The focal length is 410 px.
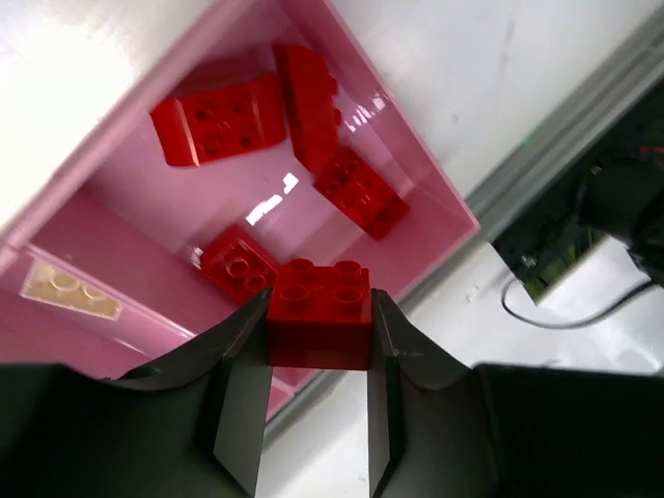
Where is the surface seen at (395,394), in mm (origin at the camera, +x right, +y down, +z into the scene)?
(11, 25, 73)

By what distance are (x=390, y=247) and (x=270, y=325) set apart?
6.18 inches

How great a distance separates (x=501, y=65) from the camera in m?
0.267

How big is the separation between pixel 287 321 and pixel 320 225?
0.162 metres

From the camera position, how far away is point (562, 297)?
1.385 ft

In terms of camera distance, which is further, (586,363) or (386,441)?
(586,363)

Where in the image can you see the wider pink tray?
[436, 197]

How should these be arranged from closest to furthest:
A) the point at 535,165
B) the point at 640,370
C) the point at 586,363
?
the point at 535,165 < the point at 586,363 < the point at 640,370

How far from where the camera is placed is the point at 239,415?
90mm

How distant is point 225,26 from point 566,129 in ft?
0.919

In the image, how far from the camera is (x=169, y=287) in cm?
21.5

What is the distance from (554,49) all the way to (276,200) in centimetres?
21.5

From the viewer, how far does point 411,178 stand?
27.3 centimetres

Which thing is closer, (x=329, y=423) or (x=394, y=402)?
(x=394, y=402)

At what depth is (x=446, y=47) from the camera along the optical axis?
24.7cm

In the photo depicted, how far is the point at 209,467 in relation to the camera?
7.2 cm

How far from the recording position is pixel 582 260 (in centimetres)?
40.5

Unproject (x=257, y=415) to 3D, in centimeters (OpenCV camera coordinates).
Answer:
(-2.0, 4.5, 11.1)
